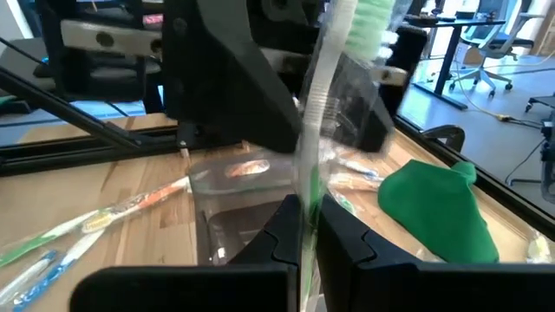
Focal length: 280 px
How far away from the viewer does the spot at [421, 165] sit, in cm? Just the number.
39.5

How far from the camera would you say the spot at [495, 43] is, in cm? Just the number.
306.1

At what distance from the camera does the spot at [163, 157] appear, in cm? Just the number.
47.6

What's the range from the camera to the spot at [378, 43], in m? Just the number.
0.086

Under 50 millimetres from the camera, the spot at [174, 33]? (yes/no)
no

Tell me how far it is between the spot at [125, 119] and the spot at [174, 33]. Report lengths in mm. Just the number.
591

